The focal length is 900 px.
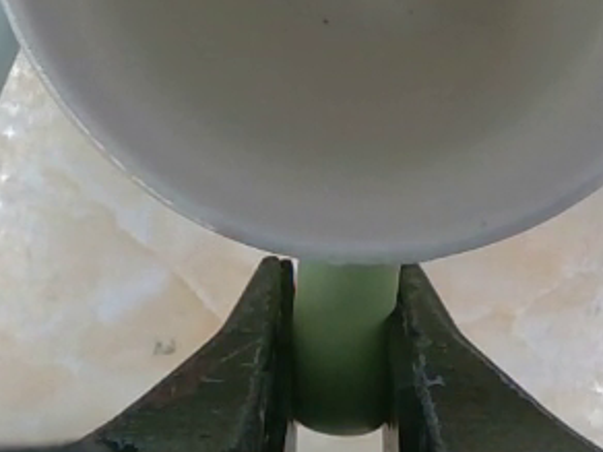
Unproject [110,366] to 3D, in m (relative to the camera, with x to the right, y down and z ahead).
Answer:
(-0.052, 0.038, 0.256)

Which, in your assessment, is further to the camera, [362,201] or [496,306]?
[496,306]

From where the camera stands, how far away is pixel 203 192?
0.091 m

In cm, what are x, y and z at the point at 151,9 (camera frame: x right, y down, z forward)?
(-1.7, -2.5, 10.3)

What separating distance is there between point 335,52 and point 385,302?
0.033m

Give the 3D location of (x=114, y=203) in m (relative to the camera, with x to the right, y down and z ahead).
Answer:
(-0.049, -0.007, 0.244)

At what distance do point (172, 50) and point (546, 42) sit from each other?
4.3cm

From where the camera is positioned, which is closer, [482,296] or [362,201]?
[362,201]

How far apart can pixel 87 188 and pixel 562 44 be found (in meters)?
0.170

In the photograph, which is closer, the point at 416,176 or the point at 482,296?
the point at 416,176

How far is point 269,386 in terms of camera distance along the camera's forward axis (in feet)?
0.298

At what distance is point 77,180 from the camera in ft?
0.803

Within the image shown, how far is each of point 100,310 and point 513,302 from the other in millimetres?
112

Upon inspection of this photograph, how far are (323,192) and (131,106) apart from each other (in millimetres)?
22

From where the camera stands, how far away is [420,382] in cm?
9.1

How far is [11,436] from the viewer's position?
0.267 metres

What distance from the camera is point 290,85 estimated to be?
0.360 feet

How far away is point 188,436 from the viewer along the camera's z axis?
3.10 inches

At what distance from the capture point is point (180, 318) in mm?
249

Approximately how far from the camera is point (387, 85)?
111 millimetres
